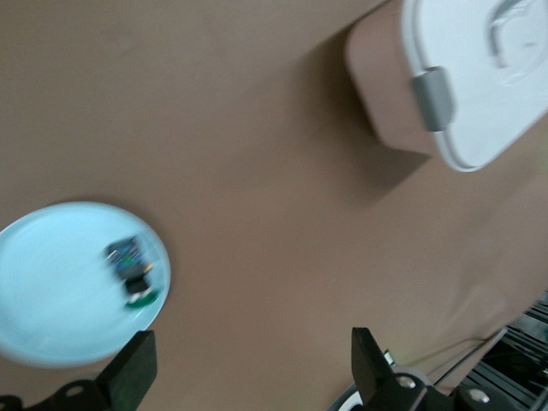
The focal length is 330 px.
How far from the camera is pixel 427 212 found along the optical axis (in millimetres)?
598

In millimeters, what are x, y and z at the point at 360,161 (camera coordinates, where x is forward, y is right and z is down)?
(511, 128, -74)

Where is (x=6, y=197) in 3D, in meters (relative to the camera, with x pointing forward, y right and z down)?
(0.334, -0.275, -0.012)

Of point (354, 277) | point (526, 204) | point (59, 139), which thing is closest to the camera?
point (59, 139)

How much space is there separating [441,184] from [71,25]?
587 mm

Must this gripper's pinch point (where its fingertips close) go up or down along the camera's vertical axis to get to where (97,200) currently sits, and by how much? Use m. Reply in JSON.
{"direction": "up", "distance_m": 0.072}

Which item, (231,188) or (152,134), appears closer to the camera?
(152,134)

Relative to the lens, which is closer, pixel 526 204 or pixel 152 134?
pixel 152 134

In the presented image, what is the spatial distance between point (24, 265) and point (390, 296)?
1.793 ft

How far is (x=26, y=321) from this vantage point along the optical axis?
1.181 feet

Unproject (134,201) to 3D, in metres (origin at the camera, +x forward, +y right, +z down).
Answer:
(0.387, -0.167, -0.009)

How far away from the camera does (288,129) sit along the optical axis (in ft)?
1.478

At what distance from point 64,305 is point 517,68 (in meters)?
0.593

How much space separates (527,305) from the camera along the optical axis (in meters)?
0.819

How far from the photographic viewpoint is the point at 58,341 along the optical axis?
1.234 ft

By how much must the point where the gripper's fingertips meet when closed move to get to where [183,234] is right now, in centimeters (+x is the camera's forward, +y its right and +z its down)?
(25.5, -10.8, -3.1)

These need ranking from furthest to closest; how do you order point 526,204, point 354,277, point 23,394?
point 526,204, point 354,277, point 23,394

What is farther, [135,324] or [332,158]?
[332,158]

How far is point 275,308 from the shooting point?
500mm

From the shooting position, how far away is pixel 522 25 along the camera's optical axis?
0.376 metres

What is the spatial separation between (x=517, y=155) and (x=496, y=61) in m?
0.401

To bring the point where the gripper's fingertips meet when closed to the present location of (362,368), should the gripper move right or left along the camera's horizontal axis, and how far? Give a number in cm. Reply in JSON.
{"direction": "right", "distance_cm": 4.4}

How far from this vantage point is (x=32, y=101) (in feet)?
1.074

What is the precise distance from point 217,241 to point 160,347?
6.22 inches

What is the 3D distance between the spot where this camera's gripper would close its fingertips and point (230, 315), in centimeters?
32.3

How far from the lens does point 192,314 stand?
1.462 feet

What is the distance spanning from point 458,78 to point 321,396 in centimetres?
53.5
